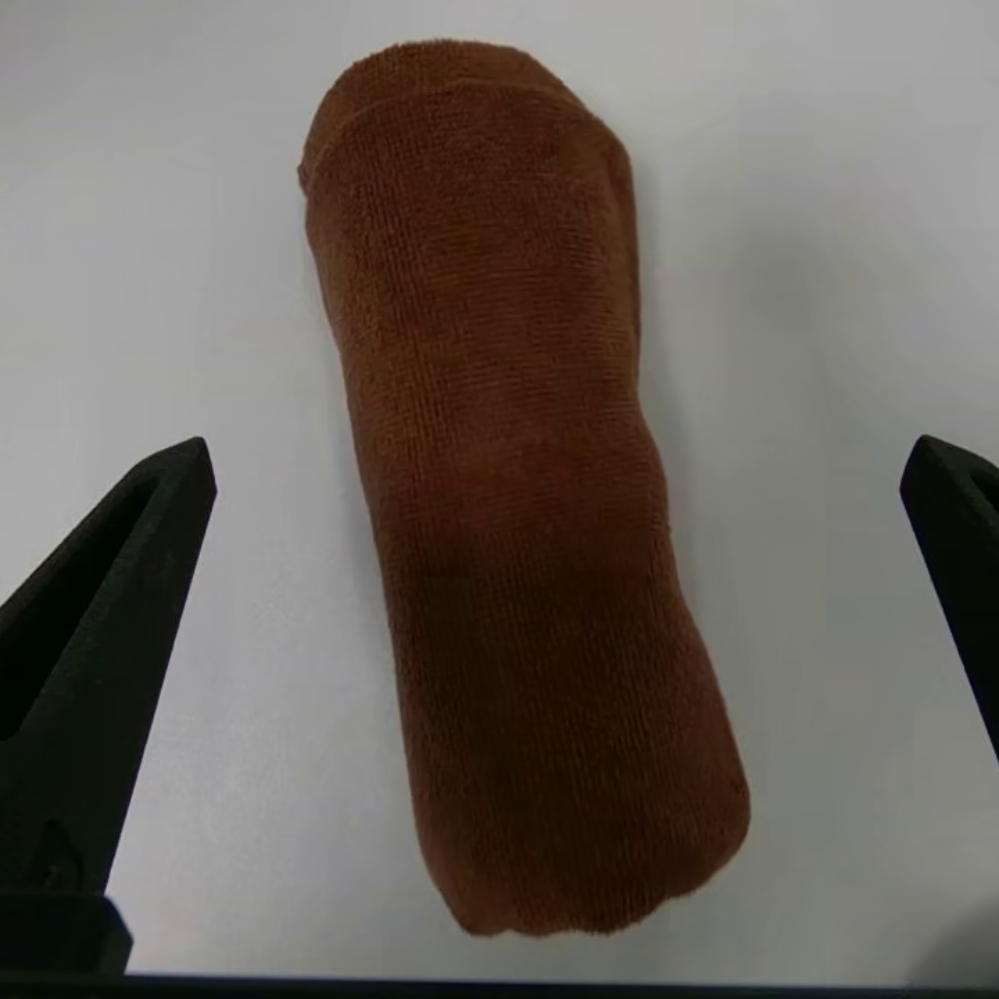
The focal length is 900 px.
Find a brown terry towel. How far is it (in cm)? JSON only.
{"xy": [577, 786], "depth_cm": 15.2}
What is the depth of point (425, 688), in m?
0.160
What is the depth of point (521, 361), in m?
0.164
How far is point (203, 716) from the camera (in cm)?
20.1
